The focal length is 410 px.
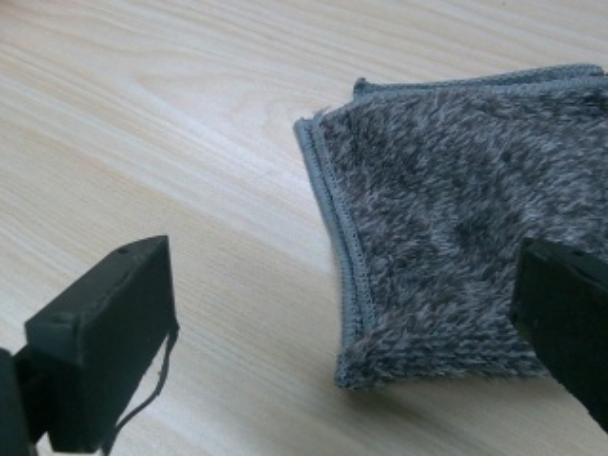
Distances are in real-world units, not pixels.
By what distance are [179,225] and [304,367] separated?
8.4 centimetres

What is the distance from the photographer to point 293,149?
0.202 metres

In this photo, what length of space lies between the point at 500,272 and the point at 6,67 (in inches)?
10.76

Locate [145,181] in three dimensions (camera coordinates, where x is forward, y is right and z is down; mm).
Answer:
(197, -76, -22)

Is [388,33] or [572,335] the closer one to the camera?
[572,335]

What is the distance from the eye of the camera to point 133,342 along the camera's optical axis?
0.250 ft

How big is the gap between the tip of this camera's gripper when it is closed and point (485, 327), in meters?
0.052

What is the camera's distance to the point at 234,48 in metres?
0.232

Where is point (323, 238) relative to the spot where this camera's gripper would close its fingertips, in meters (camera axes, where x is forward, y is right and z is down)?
(0.069, 0.000, -0.002)

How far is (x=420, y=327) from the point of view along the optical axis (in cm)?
13.1

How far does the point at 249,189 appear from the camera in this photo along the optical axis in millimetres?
193

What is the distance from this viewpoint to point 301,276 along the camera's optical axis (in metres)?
0.175

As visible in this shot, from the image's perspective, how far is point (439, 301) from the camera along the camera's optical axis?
13.7 cm

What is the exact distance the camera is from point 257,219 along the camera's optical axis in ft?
0.612

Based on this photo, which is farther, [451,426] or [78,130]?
[78,130]

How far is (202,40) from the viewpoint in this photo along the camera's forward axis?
0.772 ft

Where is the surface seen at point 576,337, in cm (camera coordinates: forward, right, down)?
(7.2, 4.8, 1.9)

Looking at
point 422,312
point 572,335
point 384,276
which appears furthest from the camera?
point 384,276

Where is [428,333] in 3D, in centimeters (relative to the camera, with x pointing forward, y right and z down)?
(12.9, 3.9, 3.3)

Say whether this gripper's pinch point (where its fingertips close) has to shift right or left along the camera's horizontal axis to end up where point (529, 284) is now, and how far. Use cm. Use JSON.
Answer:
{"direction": "right", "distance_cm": 3.7}

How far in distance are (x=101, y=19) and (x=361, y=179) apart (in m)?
0.190

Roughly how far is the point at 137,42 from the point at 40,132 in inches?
2.91

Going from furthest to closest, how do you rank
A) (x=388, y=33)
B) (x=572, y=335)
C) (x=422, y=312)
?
1. (x=388, y=33)
2. (x=422, y=312)
3. (x=572, y=335)

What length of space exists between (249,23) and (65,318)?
0.731 feet

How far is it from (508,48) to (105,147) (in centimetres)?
22.1

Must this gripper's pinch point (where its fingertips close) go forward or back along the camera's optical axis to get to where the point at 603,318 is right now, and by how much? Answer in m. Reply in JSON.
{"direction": "back", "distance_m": 0.046}

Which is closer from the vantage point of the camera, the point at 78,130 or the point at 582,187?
the point at 582,187
